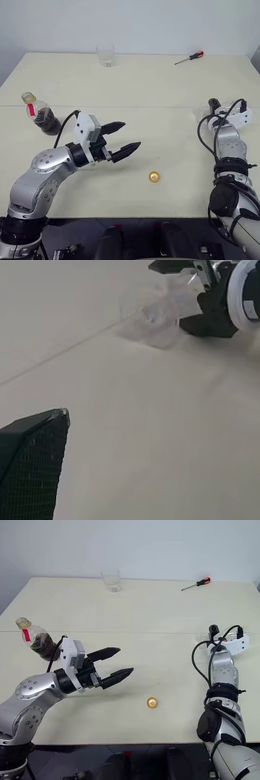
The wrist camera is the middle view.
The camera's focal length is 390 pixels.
From the look of it, the spot at pixel (x=244, y=420) is 0.33 m from the camera.
From the look of it, the spot at pixel (x=15, y=349) is 0.42 m from the camera.
The spot at pixel (x=106, y=312) lies at a distance from the spot at pixel (x=191, y=395) of about 0.19 m.
Of the spot at pixel (x=106, y=312) and the spot at pixel (x=241, y=351), the more distant from the viewpoint is the spot at pixel (x=106, y=312).
Of the two, the spot at pixel (x=240, y=485) and the spot at pixel (x=191, y=395), the one nearest the camera is the spot at pixel (x=240, y=485).
The distance from the camera to the spot at pixel (x=253, y=469) is 0.28 m.
